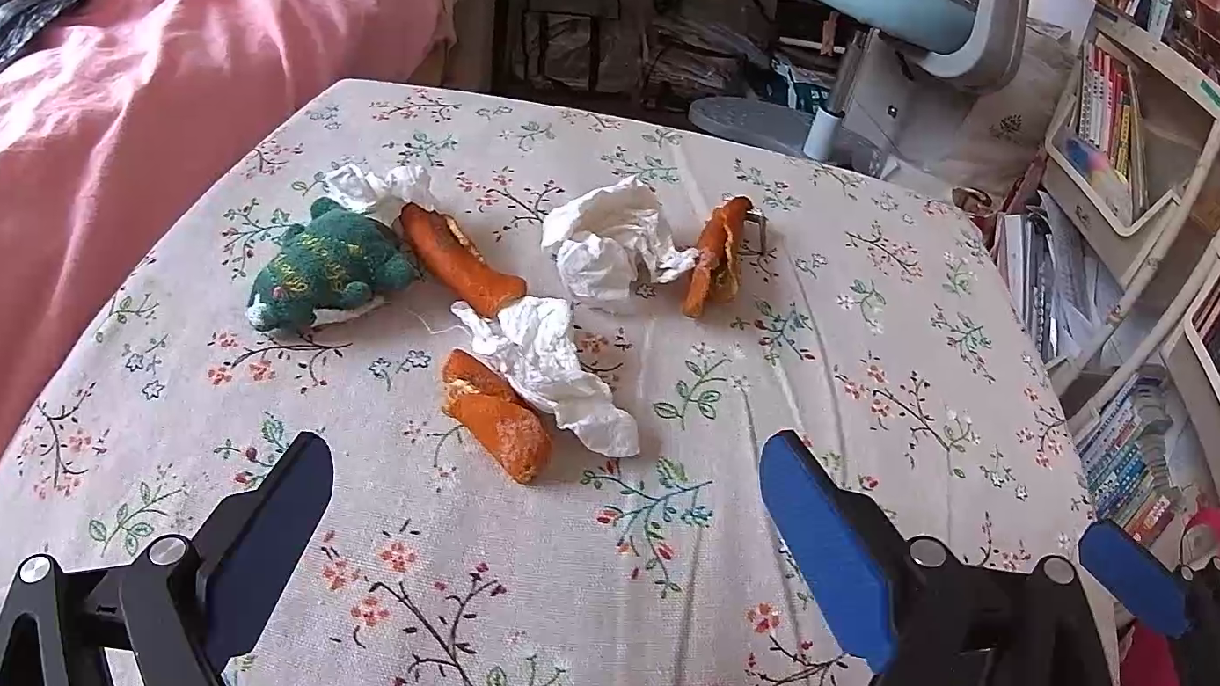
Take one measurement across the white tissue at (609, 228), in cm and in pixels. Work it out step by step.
Actual size ~ 4.1 cm
Edge pixels: (591, 192), (634, 279)
Size in the image = sqrt((634 - 591)**2 + (279 - 192)**2) = 97 px
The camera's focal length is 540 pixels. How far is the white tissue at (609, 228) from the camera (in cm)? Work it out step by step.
Distance from the camera = focal length * actual size / size in the image = 540 * 4.1 / 97 = 22.8 cm
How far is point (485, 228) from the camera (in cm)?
26.1
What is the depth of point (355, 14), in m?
0.425
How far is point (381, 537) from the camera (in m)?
0.151
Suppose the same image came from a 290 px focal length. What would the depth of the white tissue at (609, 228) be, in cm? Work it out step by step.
Distance from the camera = focal length * actual size / size in the image = 290 * 4.1 / 97 = 12.3 cm
